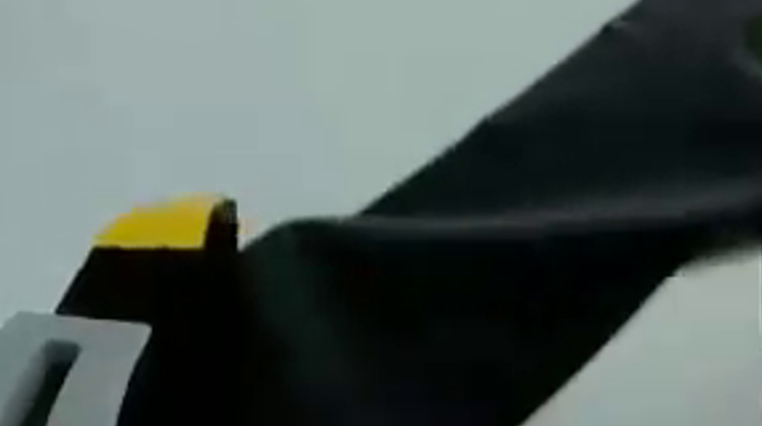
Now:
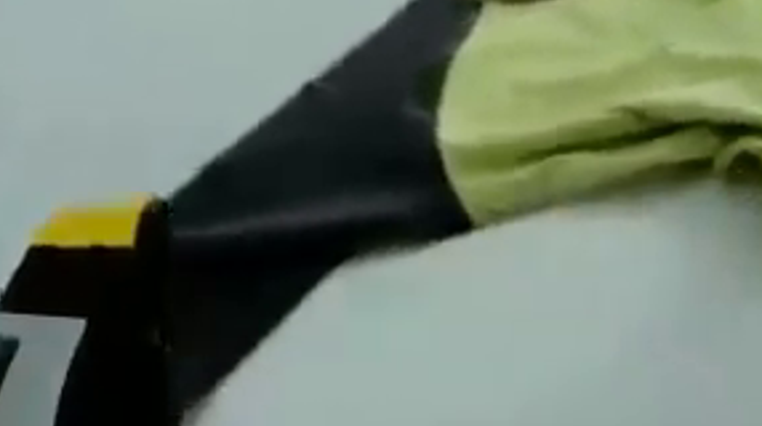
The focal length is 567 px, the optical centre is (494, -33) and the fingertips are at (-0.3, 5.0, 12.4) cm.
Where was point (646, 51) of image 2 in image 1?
out of view
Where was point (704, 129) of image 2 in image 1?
out of view
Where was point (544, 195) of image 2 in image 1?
out of view
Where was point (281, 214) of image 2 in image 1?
[598, 193]
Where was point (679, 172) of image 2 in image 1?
out of view
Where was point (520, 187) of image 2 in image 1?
out of view
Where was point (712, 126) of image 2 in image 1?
out of view
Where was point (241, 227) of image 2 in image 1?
[546, 209]
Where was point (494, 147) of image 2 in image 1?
out of view
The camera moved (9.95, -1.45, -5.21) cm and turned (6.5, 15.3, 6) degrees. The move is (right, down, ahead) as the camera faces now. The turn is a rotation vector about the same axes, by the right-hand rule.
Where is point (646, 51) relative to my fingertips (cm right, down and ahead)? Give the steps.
Match in image 1: out of view, so can't triangulate
Estimated depth ≈ 32.9 cm
Right of the camera ≈ 9.1 cm
Down from the camera ≈ 5.1 cm
From the fingertips = (right, down, depth) − fingertips = (9.1, 5.1, 32.9) − (-0.3, 5.0, 12.4) = (9.4, 0.1, 20.5) cm
Between the fingers? no
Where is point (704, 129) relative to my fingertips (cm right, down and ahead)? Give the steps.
Match in image 1: out of view, so can't triangulate
Estimated depth ≈ 24.8 cm
Right of the camera ≈ 10.0 cm
Down from the camera ≈ 7.7 cm
From the fingertips = (right, down, depth) − fingertips = (10.0, 7.7, 24.8) − (-0.3, 5.0, 12.4) = (10.3, 2.7, 12.4) cm
Between the fingers? no
